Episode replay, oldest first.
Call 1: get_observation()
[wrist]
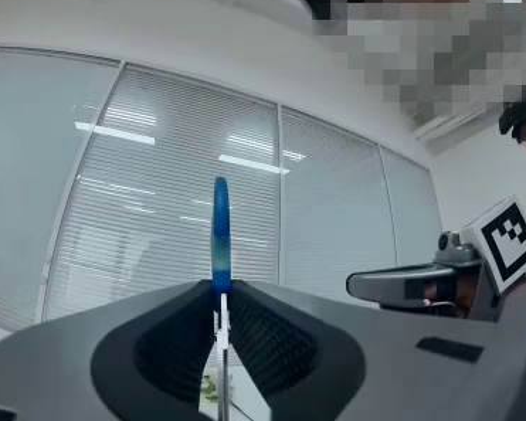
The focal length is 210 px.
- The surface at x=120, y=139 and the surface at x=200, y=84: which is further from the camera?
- The surface at x=200, y=84.
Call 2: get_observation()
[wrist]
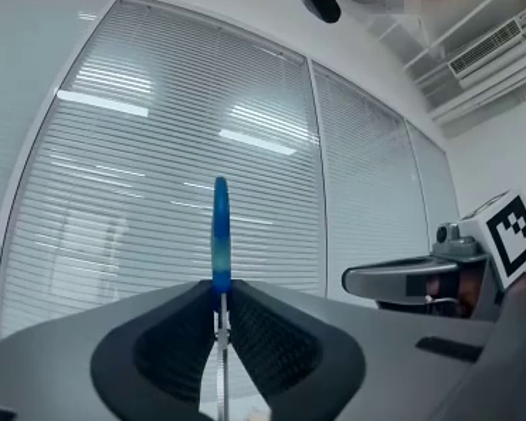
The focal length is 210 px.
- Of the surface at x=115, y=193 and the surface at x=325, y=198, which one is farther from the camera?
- The surface at x=325, y=198.
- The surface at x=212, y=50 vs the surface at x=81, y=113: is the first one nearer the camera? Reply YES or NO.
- NO.
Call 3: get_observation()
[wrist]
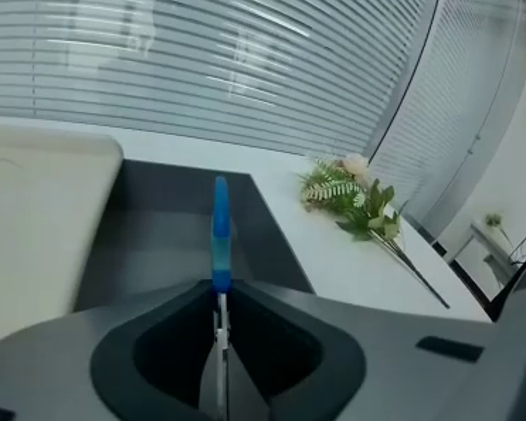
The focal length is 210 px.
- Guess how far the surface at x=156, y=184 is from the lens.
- About 17.5 centimeters.
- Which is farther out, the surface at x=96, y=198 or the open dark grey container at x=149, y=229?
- The open dark grey container at x=149, y=229.
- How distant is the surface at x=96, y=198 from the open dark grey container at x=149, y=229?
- About 7.8 centimeters.
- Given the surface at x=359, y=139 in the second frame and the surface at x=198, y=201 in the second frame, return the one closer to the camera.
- The surface at x=198, y=201 in the second frame.
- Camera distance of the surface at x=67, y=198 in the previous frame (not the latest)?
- About 44.4 centimeters.
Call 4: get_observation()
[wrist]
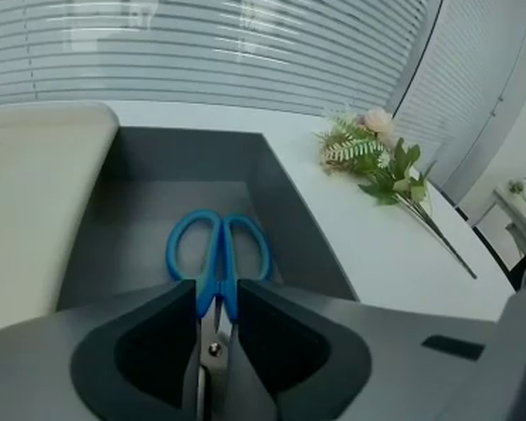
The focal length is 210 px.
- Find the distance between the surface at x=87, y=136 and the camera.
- About 10.4 centimeters.
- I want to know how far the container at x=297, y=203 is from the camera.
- About 14.5 centimeters.
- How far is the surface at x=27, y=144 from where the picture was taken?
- About 8.3 centimeters.
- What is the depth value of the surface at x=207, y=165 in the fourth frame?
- About 18.5 centimeters.
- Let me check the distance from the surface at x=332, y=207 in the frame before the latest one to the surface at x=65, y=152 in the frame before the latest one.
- About 35.6 centimeters.
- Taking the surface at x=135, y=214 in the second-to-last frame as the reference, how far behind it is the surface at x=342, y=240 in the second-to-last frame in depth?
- About 13.3 centimeters.
